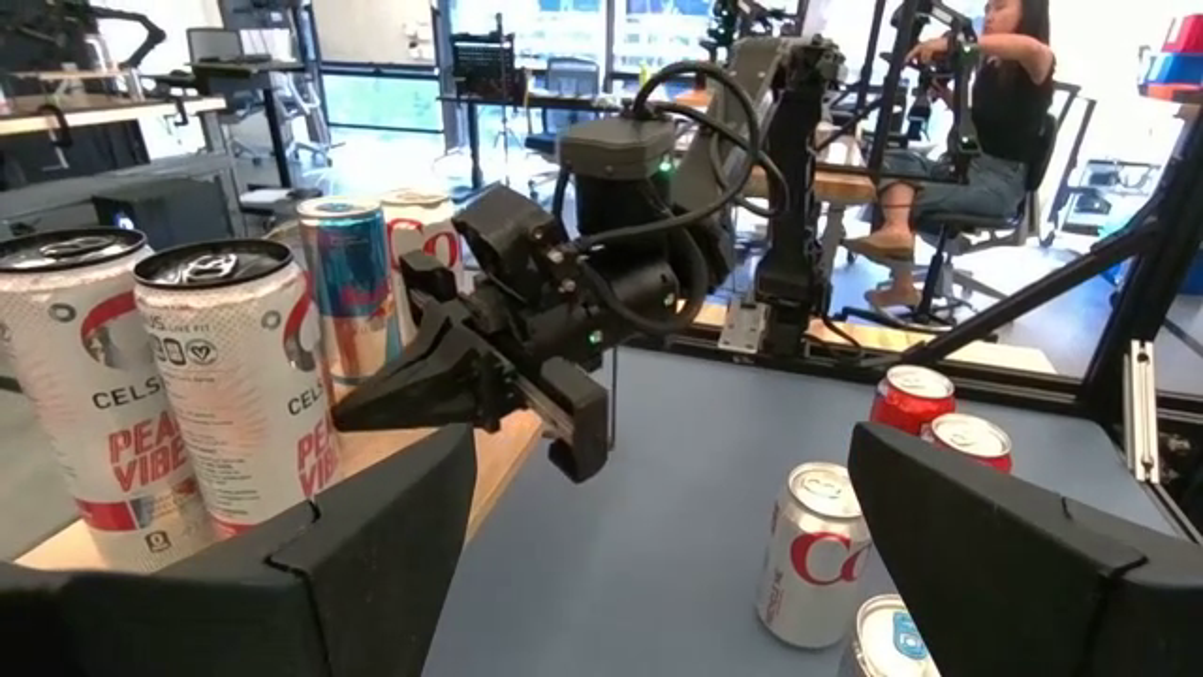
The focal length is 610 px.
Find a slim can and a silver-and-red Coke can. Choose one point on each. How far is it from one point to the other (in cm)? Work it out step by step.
Slim can: at (222, 294), depth ≈ 23.1 cm
Silver-and-red Coke can: at (809, 595), depth ≈ 41.0 cm
Gap in the image plane ≈ 34.1 cm
Depth gap = 41.0 - 23.1 = 17.9 cm
Distance = √(gap in the image plane² + depth gap²) = √(34.1² + 17.9²) = 38.5 cm
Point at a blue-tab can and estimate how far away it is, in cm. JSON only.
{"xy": [344, 237], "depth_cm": 38.5}
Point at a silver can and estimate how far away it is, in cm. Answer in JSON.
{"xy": [888, 651], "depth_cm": 29.0}
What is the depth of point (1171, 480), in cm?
71.6
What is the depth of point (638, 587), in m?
0.482
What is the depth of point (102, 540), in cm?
28.4
